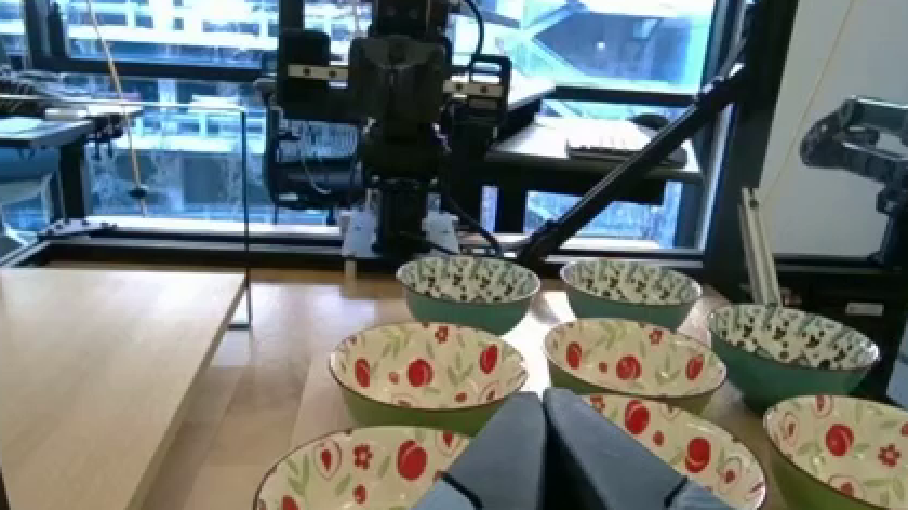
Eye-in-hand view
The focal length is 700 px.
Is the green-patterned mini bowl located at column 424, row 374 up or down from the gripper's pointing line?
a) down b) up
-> a
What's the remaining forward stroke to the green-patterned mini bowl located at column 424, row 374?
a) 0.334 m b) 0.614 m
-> a
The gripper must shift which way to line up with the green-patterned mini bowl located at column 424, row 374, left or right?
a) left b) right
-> a
